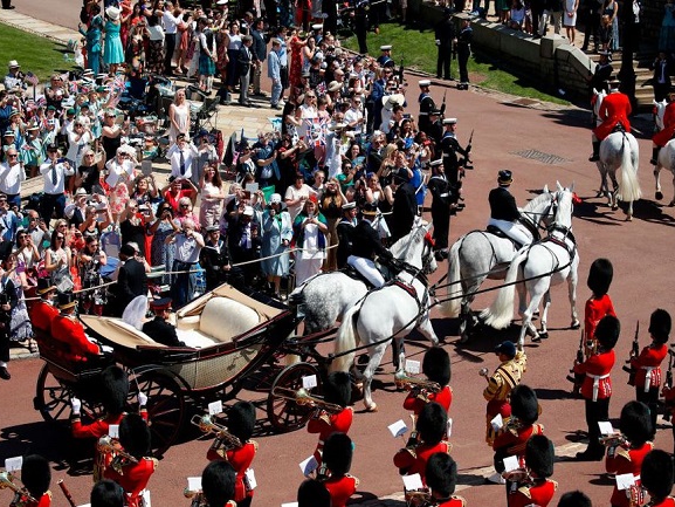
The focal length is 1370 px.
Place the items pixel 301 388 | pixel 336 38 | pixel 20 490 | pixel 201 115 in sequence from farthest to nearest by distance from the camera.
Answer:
pixel 336 38 > pixel 201 115 > pixel 301 388 > pixel 20 490

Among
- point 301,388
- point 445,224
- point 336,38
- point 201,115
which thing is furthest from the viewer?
point 336,38

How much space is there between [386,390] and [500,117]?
1389 centimetres

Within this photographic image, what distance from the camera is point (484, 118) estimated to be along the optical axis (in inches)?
1158

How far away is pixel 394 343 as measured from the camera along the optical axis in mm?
16861

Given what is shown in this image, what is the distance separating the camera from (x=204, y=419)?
13318mm

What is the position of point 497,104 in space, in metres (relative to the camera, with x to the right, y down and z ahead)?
(3.61, -3.35, 30.85)

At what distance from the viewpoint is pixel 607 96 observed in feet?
78.1

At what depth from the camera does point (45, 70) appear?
1159 inches

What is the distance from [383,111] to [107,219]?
7.86 meters

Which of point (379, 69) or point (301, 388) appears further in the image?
point (379, 69)

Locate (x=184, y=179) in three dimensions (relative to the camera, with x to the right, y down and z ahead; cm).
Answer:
(-229, -110, 2046)

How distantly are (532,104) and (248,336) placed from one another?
17319 millimetres

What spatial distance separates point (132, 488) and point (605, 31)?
2203 centimetres

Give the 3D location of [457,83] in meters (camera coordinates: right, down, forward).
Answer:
(2.81, -3.95, 31.91)

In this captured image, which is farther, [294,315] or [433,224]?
[433,224]

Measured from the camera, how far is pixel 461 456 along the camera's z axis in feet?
49.9

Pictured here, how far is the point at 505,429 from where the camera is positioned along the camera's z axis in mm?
13300

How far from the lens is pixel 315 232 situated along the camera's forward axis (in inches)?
757

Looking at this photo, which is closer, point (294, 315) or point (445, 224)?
point (294, 315)

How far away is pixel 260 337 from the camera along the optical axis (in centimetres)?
1532

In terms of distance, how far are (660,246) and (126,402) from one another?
11237 millimetres

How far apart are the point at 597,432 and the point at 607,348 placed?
3.04 ft
